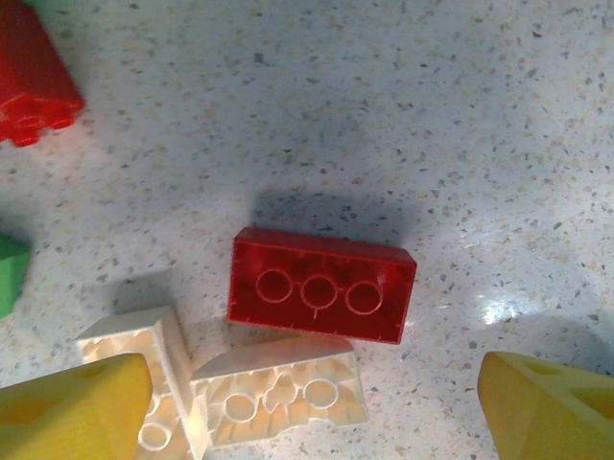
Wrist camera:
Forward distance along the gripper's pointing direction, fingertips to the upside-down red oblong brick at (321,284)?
4.9 cm
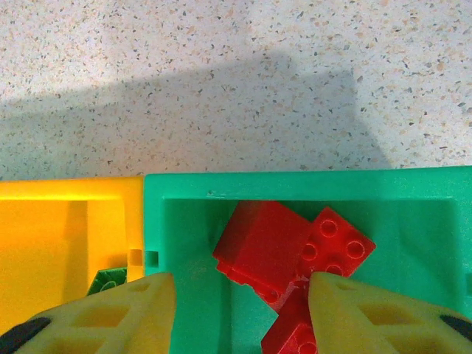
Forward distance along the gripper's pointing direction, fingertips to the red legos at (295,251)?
4.4 cm
